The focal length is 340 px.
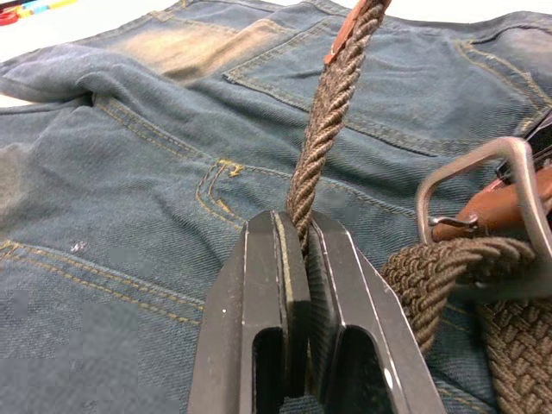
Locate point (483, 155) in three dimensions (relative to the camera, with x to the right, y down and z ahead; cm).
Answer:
(6.7, -1.6, 10.7)

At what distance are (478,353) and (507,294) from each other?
0.024 metres

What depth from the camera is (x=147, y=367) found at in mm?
125

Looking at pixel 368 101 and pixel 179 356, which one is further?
pixel 368 101

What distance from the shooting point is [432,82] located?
0.246 metres

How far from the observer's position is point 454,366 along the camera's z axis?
4.00 inches

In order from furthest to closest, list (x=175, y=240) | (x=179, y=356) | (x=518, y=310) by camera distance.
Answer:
(x=175, y=240) > (x=179, y=356) > (x=518, y=310)

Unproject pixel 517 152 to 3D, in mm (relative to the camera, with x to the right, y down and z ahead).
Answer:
(67, -15, 92)

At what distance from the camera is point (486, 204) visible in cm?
9.8

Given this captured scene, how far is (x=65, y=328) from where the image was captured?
140 mm

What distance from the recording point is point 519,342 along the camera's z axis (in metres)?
0.091

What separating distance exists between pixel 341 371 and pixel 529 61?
10.33 inches

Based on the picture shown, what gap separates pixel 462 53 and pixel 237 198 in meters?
0.227

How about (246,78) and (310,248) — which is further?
(246,78)

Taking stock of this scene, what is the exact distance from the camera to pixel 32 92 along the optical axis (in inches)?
11.41

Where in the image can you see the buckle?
[483,185]

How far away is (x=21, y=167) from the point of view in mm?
207

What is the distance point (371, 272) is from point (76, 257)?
151 mm
